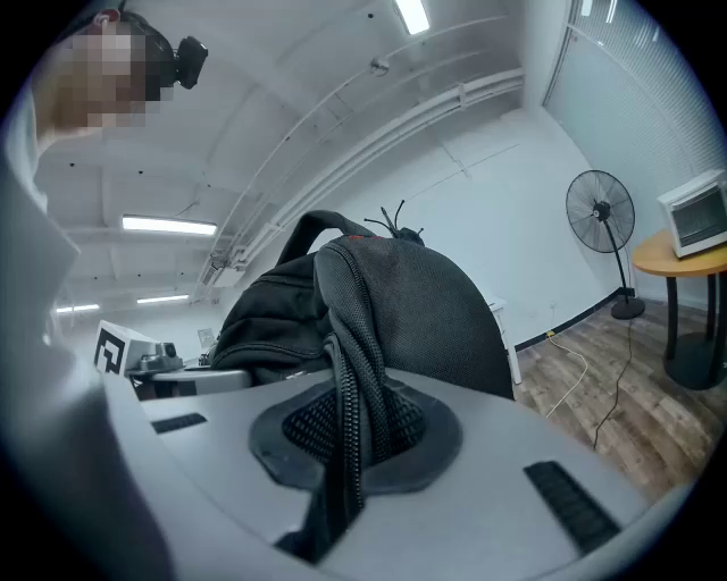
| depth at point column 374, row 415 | 8 cm |
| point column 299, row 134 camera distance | 187 cm |
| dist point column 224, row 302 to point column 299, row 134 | 540 cm |
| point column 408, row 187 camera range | 192 cm |
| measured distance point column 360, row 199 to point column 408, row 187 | 67 cm |
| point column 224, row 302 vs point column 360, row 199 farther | point column 224, row 302 |
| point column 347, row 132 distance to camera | 201 cm |
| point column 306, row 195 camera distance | 205 cm |
